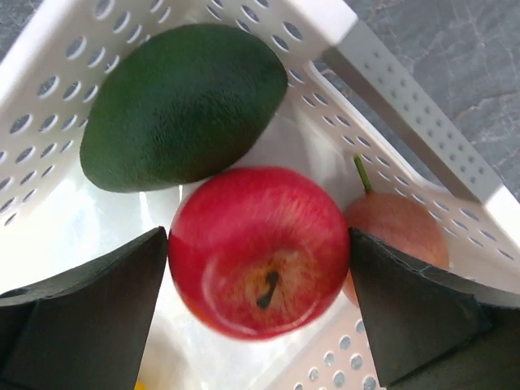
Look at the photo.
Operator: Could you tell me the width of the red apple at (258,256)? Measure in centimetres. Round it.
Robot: 7 cm
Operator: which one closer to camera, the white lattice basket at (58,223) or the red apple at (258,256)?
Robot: The red apple
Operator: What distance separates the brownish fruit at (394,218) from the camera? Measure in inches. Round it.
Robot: 6 in
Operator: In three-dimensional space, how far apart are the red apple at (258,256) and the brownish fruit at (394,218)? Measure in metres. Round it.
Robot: 0.08 m
